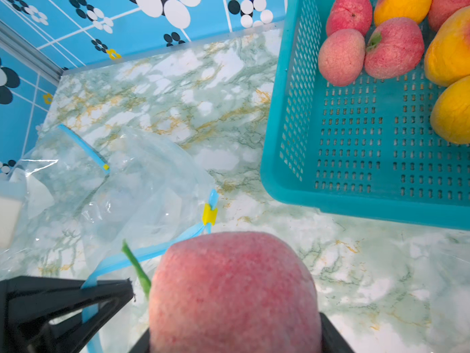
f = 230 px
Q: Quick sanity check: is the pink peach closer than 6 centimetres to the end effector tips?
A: Yes.
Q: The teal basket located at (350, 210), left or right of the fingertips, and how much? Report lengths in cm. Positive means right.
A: 10.1
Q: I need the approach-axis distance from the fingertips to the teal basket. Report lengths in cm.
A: 10.8
